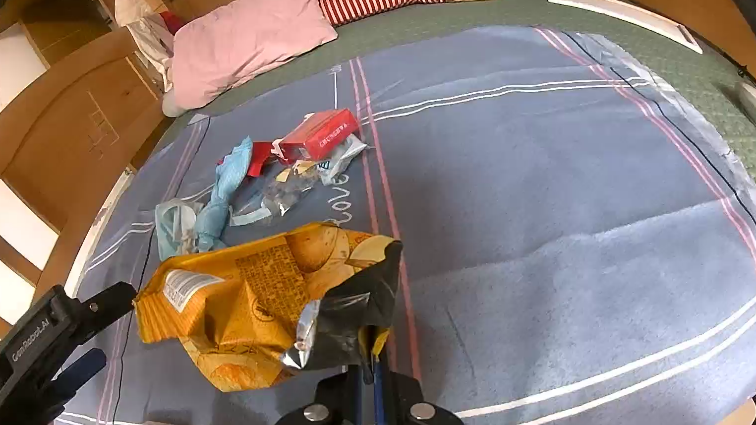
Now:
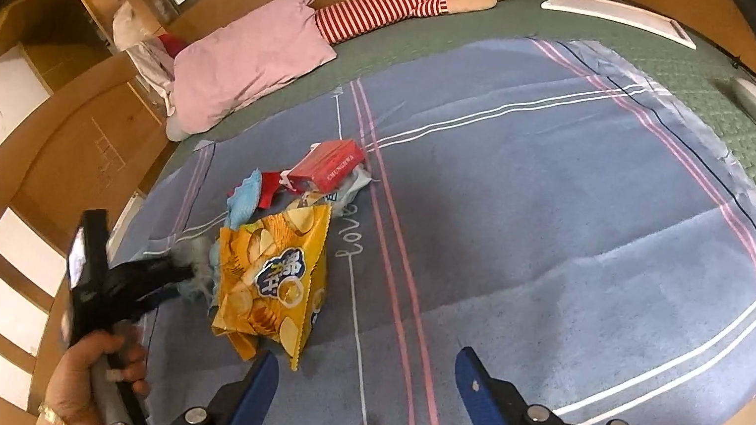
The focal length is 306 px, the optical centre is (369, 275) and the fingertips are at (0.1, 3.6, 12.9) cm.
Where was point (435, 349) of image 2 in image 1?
[422, 321]
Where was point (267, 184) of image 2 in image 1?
[257, 152]
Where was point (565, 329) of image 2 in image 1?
[560, 307]
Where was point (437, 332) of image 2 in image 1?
[424, 302]
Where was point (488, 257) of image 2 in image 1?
[480, 230]
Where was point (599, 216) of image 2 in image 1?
[597, 197]
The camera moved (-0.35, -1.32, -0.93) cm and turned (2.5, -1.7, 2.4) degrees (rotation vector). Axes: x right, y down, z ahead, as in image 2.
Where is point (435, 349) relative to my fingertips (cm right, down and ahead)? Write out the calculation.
Match in image 1: (422, 321)
Lens distortion: too large to triangulate
Depth by eye ≈ 18.7 cm
Right of the camera ≈ 4.2 cm
Down from the camera ≈ 4.7 cm
Offset = (right, down, depth) − fingertips = (4.2, 4.7, 18.7) − (0.1, 3.6, 12.9) = (4.1, 1.1, 5.8) cm
Between the fingers? no
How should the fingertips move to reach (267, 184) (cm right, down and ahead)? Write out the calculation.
Match in image 1: (257, 152)
Lens distortion: too large to triangulate
Depth by eye ≈ 32.2 cm
Right of the camera ≈ -11.6 cm
Down from the camera ≈ -10.3 cm
Offset = (right, down, depth) − fingertips = (-11.6, -10.3, 32.2) − (0.1, 3.6, 12.9) = (-11.7, -13.9, 19.3) cm
Between the fingers? no
